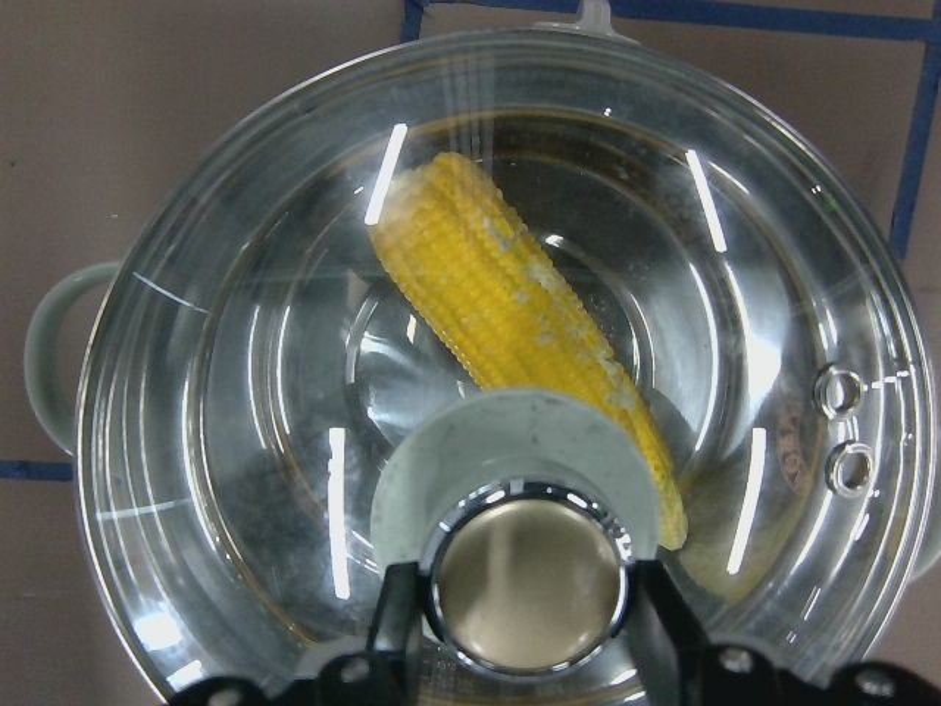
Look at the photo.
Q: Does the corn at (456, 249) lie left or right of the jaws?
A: Hmm, left.
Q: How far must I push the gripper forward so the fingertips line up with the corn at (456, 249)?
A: I'd say 0.080 meters.
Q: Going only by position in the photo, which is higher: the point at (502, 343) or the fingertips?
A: In the photo, the point at (502, 343) appears higher than the fingertips.
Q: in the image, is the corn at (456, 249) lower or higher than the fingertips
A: The corn at (456, 249) is higher in the image.
